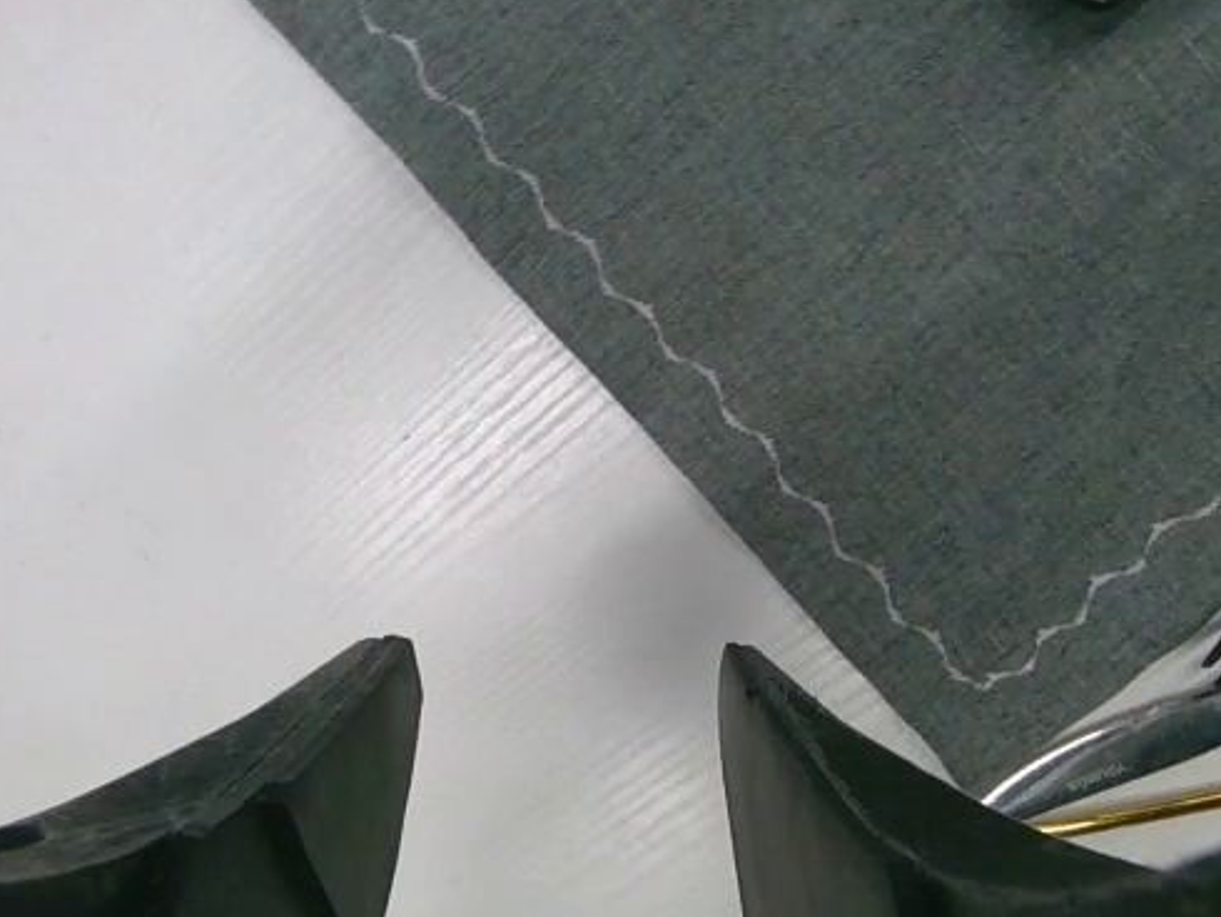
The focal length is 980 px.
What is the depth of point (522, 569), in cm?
26.2
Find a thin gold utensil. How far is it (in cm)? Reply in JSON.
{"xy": [1107, 821], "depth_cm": 25.3}
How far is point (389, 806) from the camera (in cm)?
13.3
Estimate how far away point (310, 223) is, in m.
0.26
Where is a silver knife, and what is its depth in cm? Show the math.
Pixel: (1162, 733)
Edges: (1172, 696), (1194, 757)
Apparent size = sqrt((1194 - 1172)^2 + (757 - 696)^2) = 65 px
True size ≈ 1.7 cm
Depth = focal length * true size / apparent size = 980 * 1.7 / 65 = 25.6 cm
